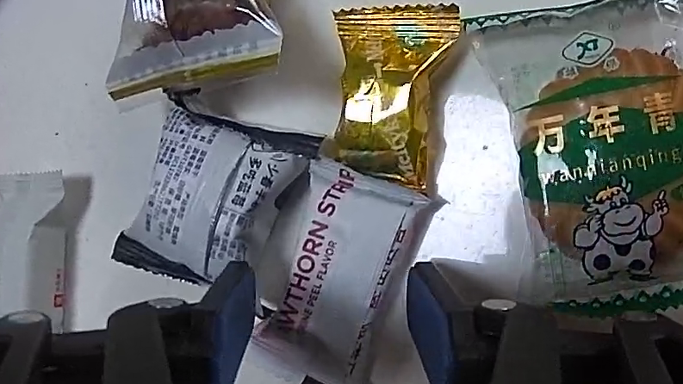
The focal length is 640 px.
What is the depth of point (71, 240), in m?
0.219
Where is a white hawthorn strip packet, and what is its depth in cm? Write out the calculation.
Position in the image: (355, 241)
Edge pixels: (288, 266), (386, 299)
Span in pixels = sqrt((386 - 288)^2 + (299 - 266)^2) = 103 px
True span ≈ 2.7 cm
Depth = focal length * true span / span in pixels = 640 * 2.7 / 103 = 16.8 cm
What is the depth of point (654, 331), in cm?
8.2
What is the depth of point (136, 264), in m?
0.185
